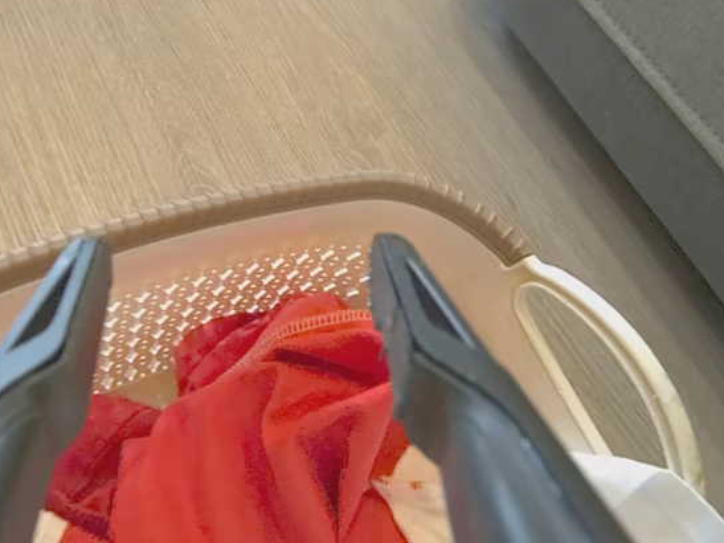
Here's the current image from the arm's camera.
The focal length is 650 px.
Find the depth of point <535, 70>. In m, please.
Approximately 0.580 meters.
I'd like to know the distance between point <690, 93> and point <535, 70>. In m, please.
Around 0.180 meters.
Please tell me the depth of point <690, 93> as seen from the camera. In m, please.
0.421 meters.
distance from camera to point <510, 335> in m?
Point <510, 335> sits about 0.296 meters away.
